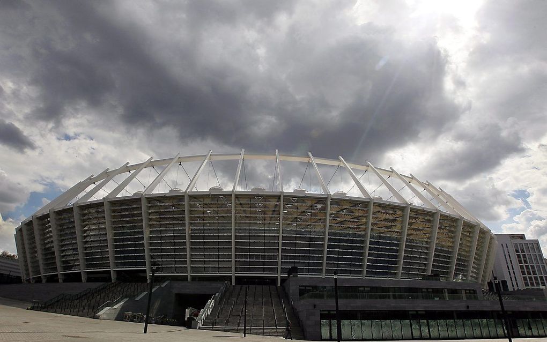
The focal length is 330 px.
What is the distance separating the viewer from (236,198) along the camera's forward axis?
40188mm

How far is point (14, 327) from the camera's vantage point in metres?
14.1

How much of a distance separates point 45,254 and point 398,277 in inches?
1943

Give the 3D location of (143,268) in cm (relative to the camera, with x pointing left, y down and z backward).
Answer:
(1634, 1228, -4106)

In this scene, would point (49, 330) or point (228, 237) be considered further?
point (228, 237)

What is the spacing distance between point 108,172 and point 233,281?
3391 cm

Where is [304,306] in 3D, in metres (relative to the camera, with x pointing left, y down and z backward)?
(-2.36, 10.37, -24.91)

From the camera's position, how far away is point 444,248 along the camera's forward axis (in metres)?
46.4

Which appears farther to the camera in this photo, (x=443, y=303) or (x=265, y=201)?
(x=265, y=201)

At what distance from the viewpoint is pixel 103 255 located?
141 ft

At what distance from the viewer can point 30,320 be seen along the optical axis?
18.8 meters

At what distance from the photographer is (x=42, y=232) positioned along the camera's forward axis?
46.8 metres

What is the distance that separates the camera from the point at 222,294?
33.2m

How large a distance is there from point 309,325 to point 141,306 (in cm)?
1625

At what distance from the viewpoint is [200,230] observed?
4106 cm

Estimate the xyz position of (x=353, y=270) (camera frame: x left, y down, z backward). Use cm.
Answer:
(-1021, 1275, -4172)

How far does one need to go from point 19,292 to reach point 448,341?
50.4 m

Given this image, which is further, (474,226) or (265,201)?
(474,226)

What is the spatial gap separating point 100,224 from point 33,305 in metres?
11.8

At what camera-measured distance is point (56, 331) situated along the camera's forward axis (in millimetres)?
14234

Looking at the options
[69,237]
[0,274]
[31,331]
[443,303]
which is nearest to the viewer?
[31,331]

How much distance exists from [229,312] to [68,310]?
15.0 meters

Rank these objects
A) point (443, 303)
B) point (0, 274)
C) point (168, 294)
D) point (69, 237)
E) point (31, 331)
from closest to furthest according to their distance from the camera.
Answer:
1. point (31, 331)
2. point (443, 303)
3. point (168, 294)
4. point (69, 237)
5. point (0, 274)
